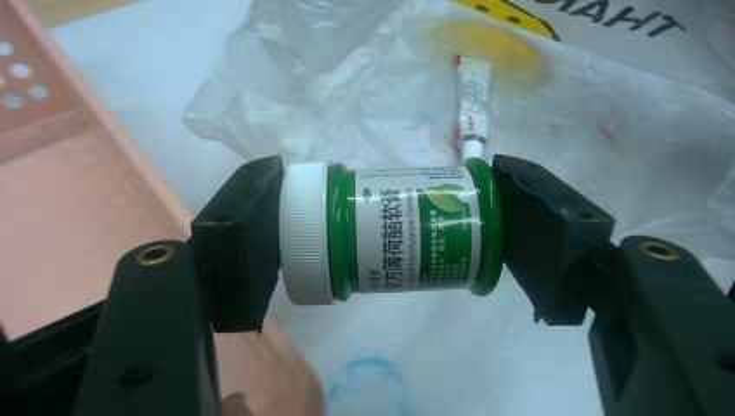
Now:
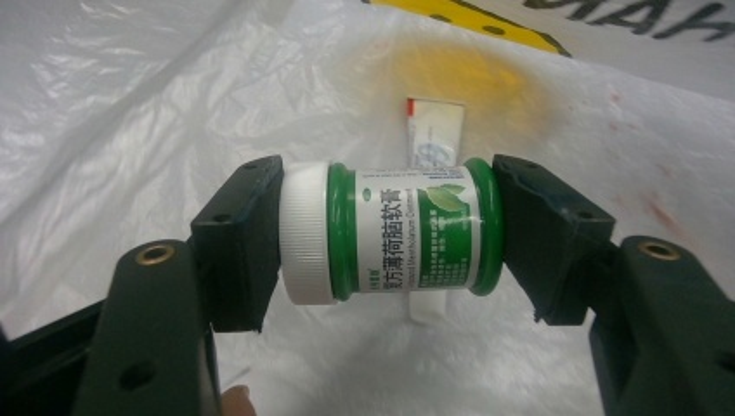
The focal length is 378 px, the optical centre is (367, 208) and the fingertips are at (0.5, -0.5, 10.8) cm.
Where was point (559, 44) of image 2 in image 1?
[552, 29]
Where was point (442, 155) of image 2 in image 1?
[480, 87]
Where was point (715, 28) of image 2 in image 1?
[633, 21]
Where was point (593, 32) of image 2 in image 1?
[571, 20]
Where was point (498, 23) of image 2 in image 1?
[516, 13]
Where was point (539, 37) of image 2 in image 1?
[541, 24]
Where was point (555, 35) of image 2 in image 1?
[550, 22]
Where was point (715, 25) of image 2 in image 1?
[633, 19]
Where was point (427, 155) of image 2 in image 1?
[471, 86]
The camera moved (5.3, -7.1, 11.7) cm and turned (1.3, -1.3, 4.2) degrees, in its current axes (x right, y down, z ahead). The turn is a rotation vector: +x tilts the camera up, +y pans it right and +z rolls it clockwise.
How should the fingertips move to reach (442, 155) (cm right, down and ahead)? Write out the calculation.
Match in image 1: (480, 87)
Lens distortion: small
Without the rotation = (480, 87) rotated by (-1.3, 1.3, -4.2) degrees = (480, 87)
Disparity in y = 87 - 155 = -68 px
Pixels from centre = 87 - 208 = -121 px
Depth = (focal length · move down - pixels from centre · move ahead) / disparity = (378 · (-7.1) - (-121) · 11.7) / (-68) = (-2683.8 - (-1415.7)) / (-68) = -1268.1 / (-68) = 18.6 cm
Right of the camera = (x - centre x) · depth / focal length = (442 - 367) · 18.6 / 378 = 3.7 cm
Down from the camera = (y - centre y) · depth / focal length = (155 - 208) · 18.6 / 378 = -2.6 cm
Offset = (right, down, depth) - fingertips = (3.7, -2.6, 18.6) - (0.5, -0.5, 10.8) = (3.2, -2.1, 7.8) cm
Would closing now pinch that exact spot? no
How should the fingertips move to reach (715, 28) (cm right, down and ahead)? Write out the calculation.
Match in image 1: (633, 21)
Lens distortion: small
Without the rotation = (633, 21) rotated by (-1.3, 1.3, -4.2) degrees = (629, 9)
Disparity in x = 629 - 715 = -86 px
Pixels from centre = 629 - 367 = 262 px
Depth = (focal length · move right - pixels from centre · move ahead) / disparity = (378 · 5.3 - 262 · 11.7) / (-86) = (2003.4 - 3065.4) / (-86) = -1062 / (-86) = 12.3 cm
Right of the camera = (x - centre x) · depth / focal length = (715 - 367) · 12.3 / 378 = 11.3 cm
Down from the camera = (y - centre y) · depth / focal length = (28 - 208) · 12.3 / 378 = -5.9 cm
Offset = (right, down, depth) - fingertips = (11.3, -5.9, 12.3) - (0.5, -0.5, 10.8) = (10.8, -5.4, 1.5) cm
Would closing now pinch that exact spot? no
